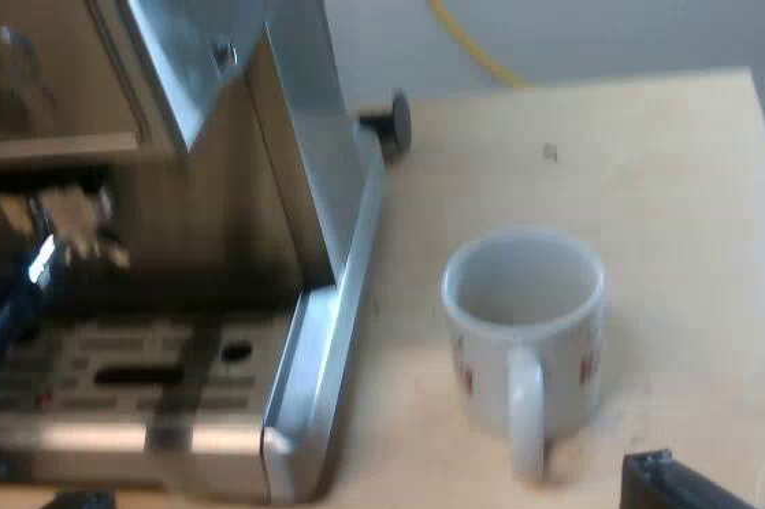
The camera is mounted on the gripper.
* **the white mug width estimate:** 7.6 centimeters
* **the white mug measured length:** 13.2 centimeters
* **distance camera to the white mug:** 40.3 centimeters
